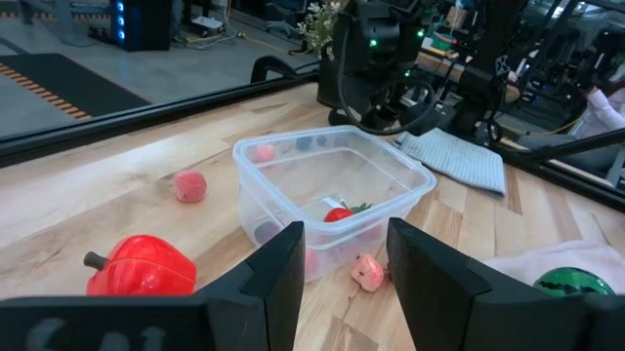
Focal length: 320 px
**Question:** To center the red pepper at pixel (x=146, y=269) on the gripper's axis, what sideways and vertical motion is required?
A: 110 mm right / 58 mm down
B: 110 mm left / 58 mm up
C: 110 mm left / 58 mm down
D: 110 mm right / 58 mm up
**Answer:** C: 110 mm left / 58 mm down

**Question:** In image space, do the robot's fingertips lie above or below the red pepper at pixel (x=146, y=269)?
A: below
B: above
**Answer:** B: above

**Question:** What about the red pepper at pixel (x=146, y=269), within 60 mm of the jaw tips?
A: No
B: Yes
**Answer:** A: No

